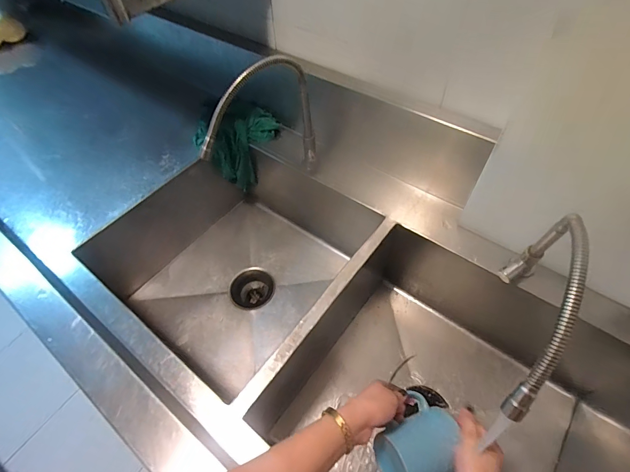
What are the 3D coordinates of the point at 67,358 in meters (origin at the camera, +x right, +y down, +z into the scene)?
(-0.391, 0.192, 0.556)

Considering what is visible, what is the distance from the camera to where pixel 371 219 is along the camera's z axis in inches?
28.58

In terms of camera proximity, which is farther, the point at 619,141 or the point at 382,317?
the point at 382,317

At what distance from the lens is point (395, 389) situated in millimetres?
493

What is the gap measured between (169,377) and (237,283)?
371 mm

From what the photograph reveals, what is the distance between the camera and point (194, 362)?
766mm

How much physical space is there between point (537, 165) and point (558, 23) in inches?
7.68

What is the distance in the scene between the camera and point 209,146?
0.590 m

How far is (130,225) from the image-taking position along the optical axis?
76.3cm

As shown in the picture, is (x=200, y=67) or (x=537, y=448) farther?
(x=200, y=67)

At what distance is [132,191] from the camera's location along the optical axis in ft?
2.536

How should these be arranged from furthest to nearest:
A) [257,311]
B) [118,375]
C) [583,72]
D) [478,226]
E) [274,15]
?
[257,311] > [274,15] > [478,226] > [118,375] > [583,72]

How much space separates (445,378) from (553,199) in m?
0.417

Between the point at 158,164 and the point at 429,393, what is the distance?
30.52 inches

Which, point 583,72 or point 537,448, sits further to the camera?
point 537,448

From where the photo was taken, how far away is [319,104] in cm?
80.7

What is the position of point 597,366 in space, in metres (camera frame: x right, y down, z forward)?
(0.521, 0.240, 0.650)

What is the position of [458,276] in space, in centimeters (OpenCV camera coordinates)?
(29.8, 8.4, 73.3)

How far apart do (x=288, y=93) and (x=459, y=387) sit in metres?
0.780

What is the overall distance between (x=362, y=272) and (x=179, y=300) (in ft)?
1.488

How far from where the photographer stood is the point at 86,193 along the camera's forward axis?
30.68 inches

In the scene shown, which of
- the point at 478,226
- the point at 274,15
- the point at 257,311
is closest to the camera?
the point at 478,226

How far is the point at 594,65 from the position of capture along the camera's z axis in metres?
0.462
